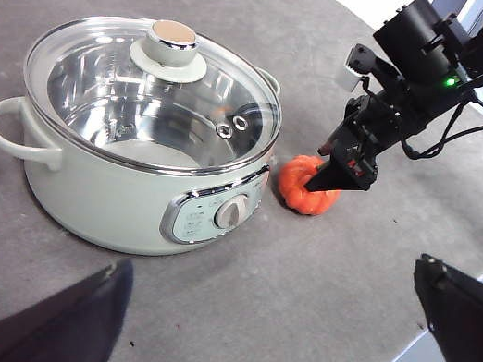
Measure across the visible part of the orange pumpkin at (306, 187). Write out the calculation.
Real size: about 7.8 cm
Edges: (291, 161), (322, 213)
Apparent size = sqrt((322 - 291)^2 + (213 - 161)^2) = 61 px
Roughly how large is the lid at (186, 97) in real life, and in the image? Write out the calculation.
Real size: about 24.1 cm
Edges: (26, 88), (278, 103)
Apparent size = sqrt((278 - 26)^2 + (103 - 88)^2) = 252 px
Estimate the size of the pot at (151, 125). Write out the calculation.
Real size: about 24.6 cm
Edges: (24, 67), (258, 203)
Apparent size = sqrt((258 - 24)^2 + (203 - 67)^2) = 271 px
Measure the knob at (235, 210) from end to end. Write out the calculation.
Real size: about 3.6 cm
Edges: (214, 221), (247, 205)
Apparent size = sqrt((247 - 214)^2 + (221 - 205)^2) = 37 px
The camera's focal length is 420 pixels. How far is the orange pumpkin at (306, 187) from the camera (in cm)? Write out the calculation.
Depth = focal length * real size / apparent size = 420 * 7.8 / 61 = 53.7 cm
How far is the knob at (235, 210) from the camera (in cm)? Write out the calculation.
Depth = focal length * real size / apparent size = 420 * 3.6 / 37 = 40.9 cm
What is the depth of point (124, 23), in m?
0.467
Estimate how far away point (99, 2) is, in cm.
76.0
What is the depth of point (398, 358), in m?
0.449
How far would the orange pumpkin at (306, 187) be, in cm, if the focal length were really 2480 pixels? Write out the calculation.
Depth = focal length * real size / apparent size = 2480 * 7.8 / 61 = 317.1 cm
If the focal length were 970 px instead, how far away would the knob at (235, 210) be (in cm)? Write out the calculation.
Depth = focal length * real size / apparent size = 970 * 3.6 / 37 = 94.4 cm
